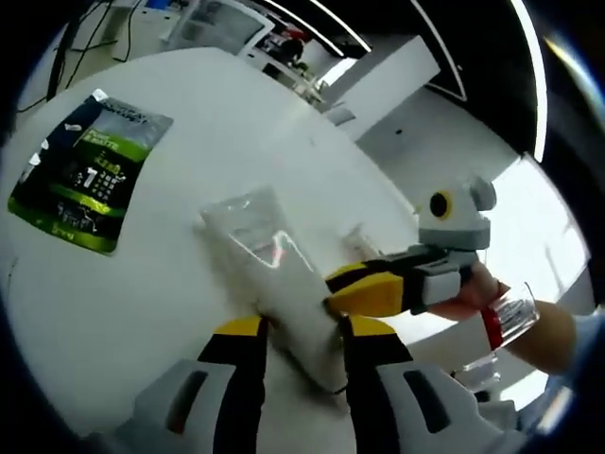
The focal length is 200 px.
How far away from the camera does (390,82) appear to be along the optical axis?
2132 millimetres

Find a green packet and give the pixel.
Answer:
(85, 175)

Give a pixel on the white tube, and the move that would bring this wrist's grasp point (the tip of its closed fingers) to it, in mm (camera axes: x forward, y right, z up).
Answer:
[284, 292], offset (-5, -11, 10)

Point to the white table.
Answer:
(189, 124)

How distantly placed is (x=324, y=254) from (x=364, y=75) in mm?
2921

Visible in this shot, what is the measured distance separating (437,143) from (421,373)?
340.1 cm

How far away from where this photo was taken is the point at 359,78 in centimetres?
214.8

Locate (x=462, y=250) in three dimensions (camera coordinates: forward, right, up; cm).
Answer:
(13.5, 13.7, -2.0)

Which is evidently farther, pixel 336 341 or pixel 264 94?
pixel 264 94

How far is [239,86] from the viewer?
36.4 cm

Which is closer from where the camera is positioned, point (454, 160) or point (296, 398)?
point (296, 398)

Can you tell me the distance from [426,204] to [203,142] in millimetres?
238

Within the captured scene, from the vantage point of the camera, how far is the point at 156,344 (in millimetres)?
67

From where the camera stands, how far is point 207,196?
0.483ft

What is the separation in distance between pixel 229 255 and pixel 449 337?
0.572 ft

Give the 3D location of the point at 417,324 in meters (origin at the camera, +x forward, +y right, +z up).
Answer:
(0.295, 0.204, -0.180)

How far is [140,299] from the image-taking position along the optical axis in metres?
0.073

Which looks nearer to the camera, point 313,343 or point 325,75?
point 313,343

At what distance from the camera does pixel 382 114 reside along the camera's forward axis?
257.4cm

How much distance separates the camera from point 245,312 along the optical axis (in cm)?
11.7
